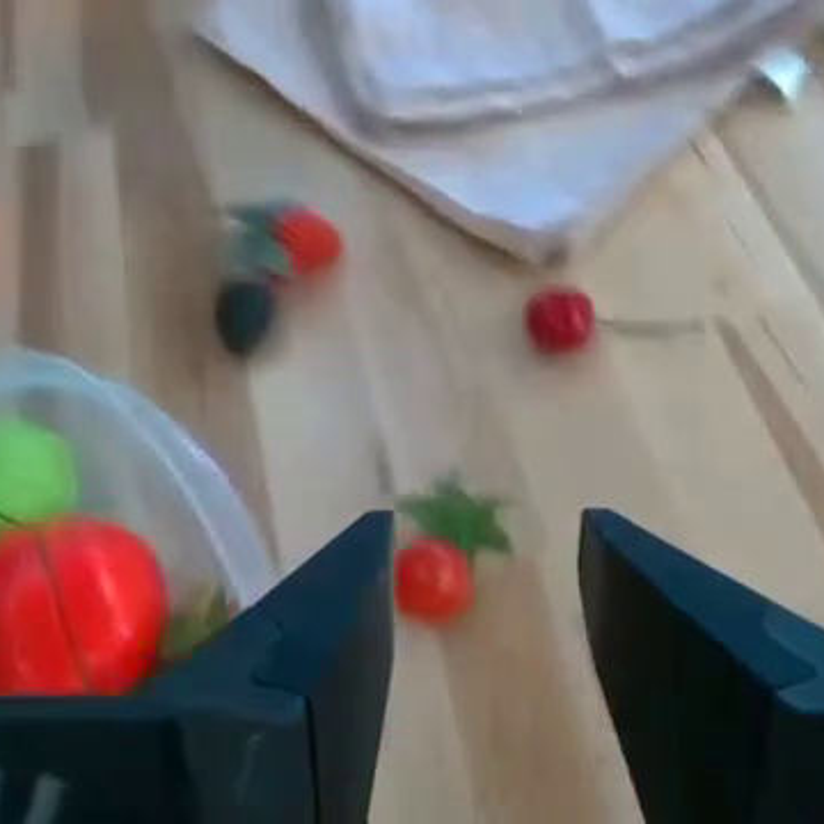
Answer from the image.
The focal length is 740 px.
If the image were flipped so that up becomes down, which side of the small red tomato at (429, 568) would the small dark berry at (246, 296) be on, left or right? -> Left.
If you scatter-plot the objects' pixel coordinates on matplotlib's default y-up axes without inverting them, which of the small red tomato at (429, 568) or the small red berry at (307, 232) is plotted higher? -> The small red tomato.
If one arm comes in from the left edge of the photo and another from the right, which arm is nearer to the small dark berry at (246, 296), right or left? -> Left.
